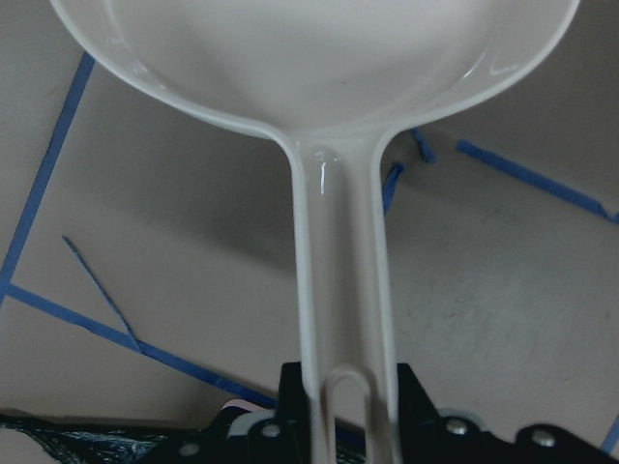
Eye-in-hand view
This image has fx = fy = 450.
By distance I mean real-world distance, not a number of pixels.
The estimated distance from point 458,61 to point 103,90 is 25.0 centimetres.
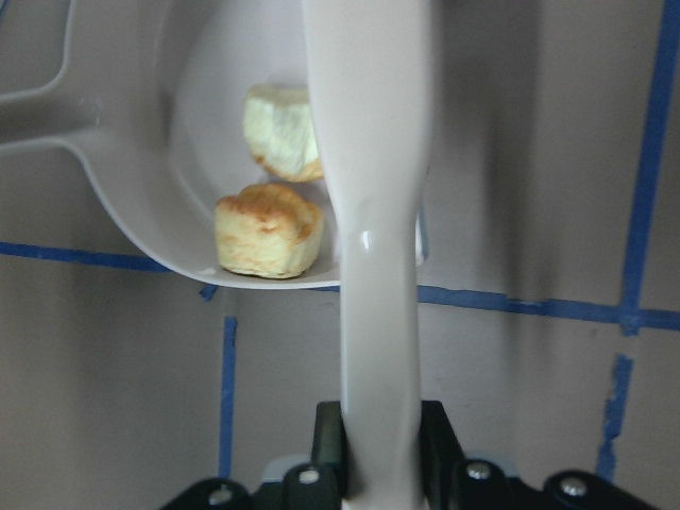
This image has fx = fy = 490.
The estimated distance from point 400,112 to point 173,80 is 24.0 centimetres.
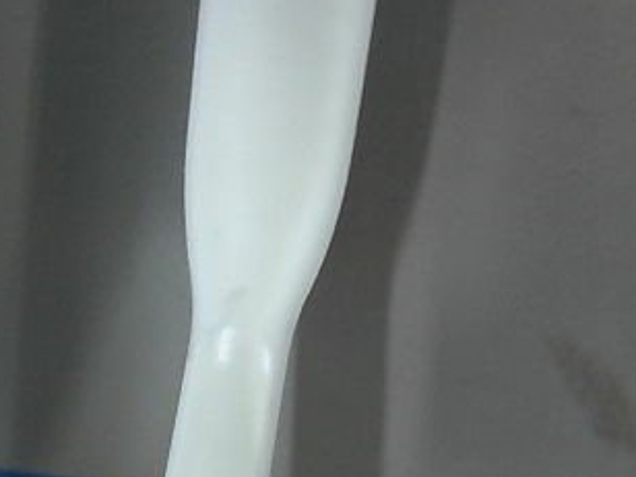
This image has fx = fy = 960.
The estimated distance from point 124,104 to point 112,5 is 2.7 centimetres.
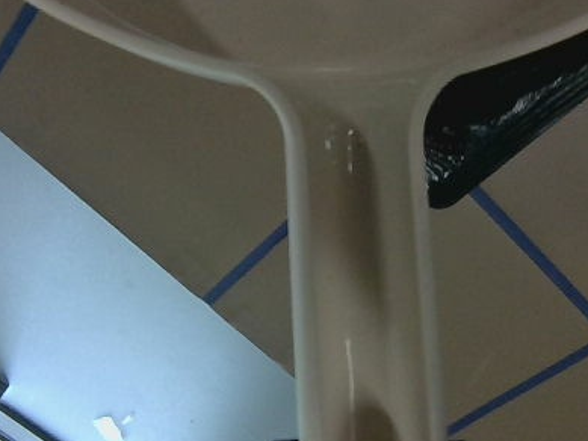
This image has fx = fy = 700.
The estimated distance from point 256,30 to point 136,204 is 36.2 centimetres.
